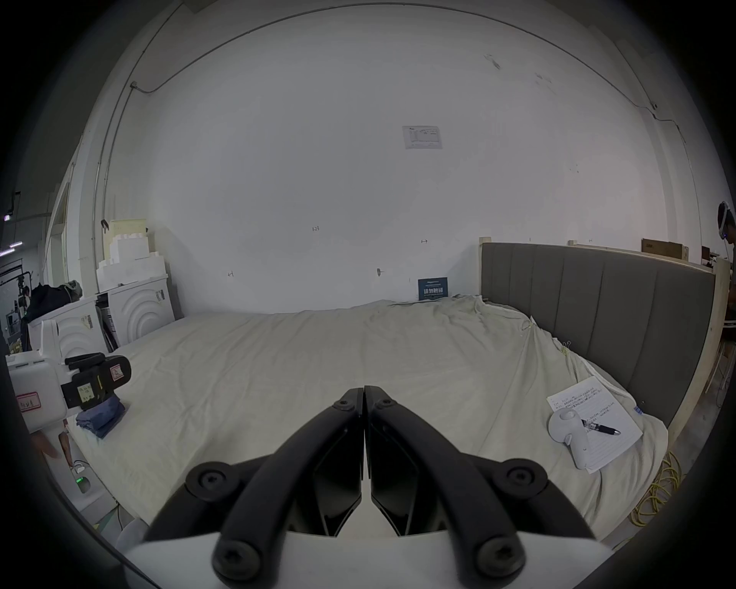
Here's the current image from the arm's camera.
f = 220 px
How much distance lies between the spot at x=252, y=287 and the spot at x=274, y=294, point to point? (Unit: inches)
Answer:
6.8 inches
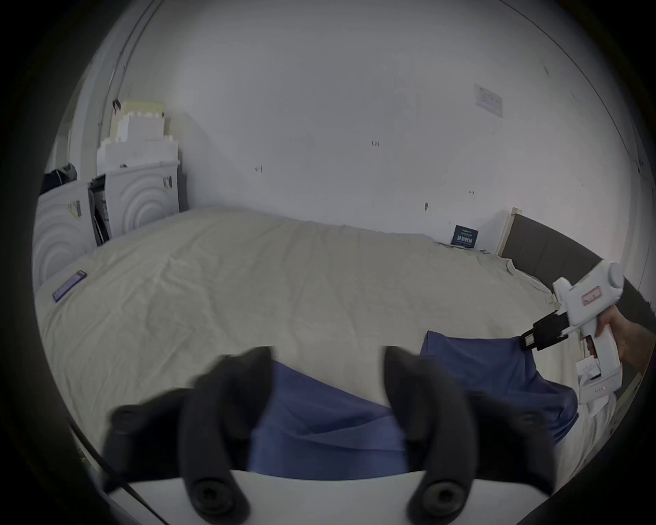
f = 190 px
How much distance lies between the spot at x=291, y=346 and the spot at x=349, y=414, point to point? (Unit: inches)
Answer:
5.5 inches
